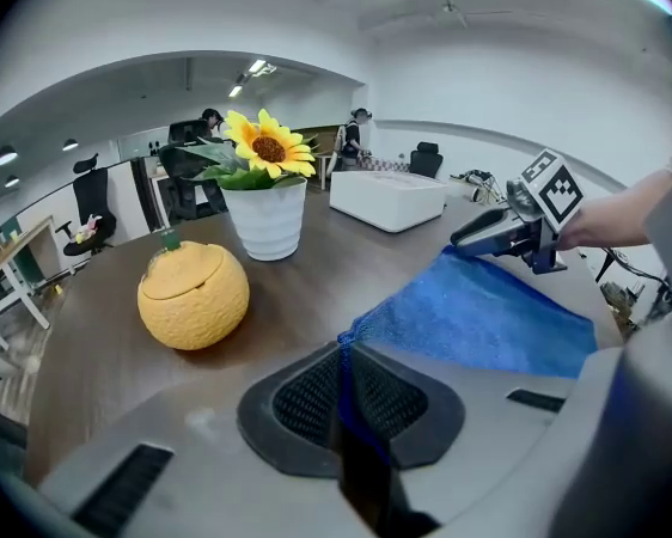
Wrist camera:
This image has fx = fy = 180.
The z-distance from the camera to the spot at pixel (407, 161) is 2.59 meters.
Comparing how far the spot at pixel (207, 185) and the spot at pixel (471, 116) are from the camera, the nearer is the spot at pixel (207, 185).
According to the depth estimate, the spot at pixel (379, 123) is 2.58 meters from the camera.
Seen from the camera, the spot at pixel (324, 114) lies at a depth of 3.19 meters.
